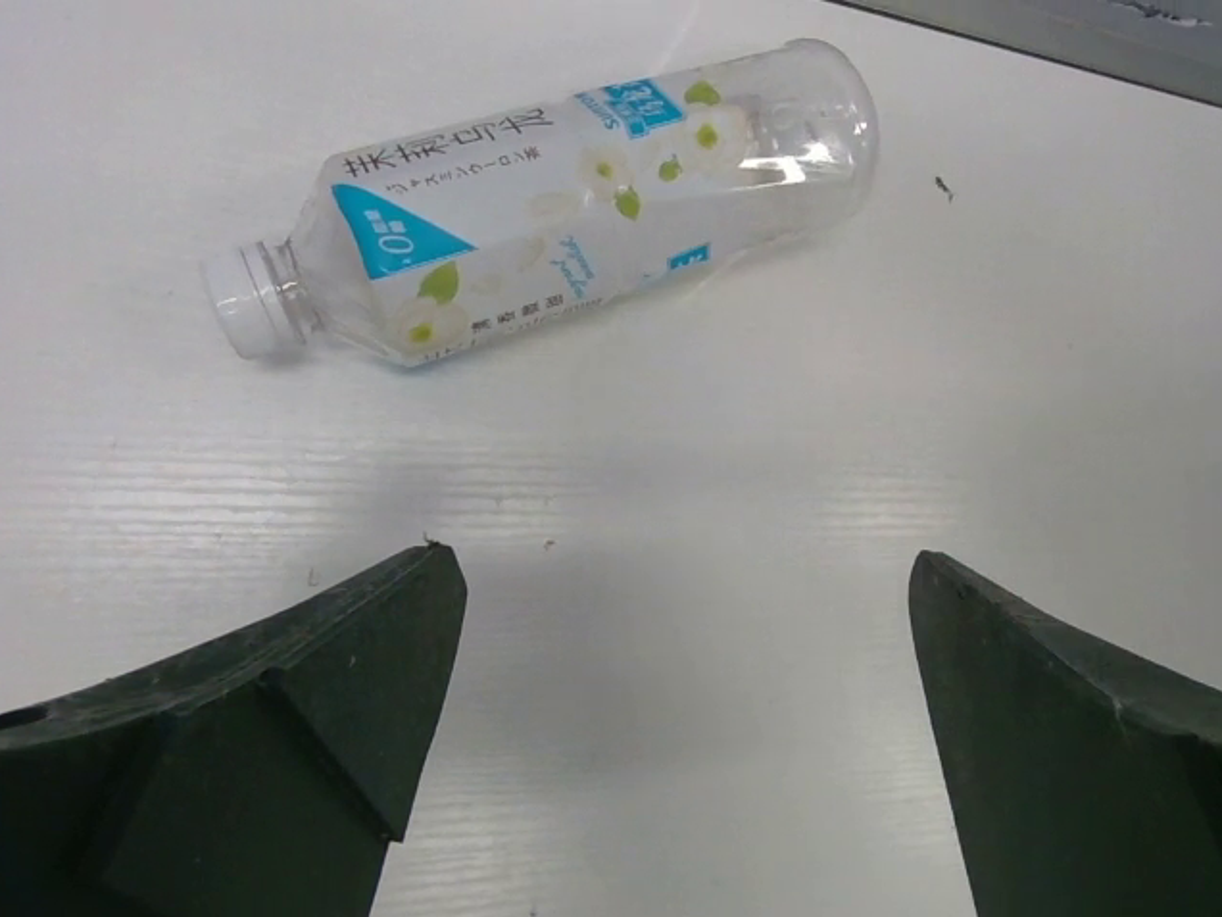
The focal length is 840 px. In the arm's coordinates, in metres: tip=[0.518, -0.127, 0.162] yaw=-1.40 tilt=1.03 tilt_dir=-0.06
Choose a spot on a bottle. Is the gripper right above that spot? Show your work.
Bottle: at (490, 222)
Where the gripper would land: (547, 557)
Gap right in the image ≈ -0.029 m
Gap up in the image ≈ 0.092 m
Image right, in the arm's axes = (cos(yaw), sin(yaw)) = (cos(-1.40), sin(-1.40)) = (0.170, -0.985)
Image up, in the arm's axes = (-sin(yaw), cos(yaw)) = (0.985, 0.170)
Move = gap right · image right + gap up · image up = -0.029 · (0.170, -0.985) + 0.092 · (0.985, 0.170) = (0.086, 0.044) m
Target = tip + move = (0.518, -0.127) + (0.086, 0.044) = (0.604, -0.083) m
Length of the move = √(0.086² + 0.044²) = 0.097 m
Lined up (within 0.02 m)? 0.097 ≥ 0.02, so no
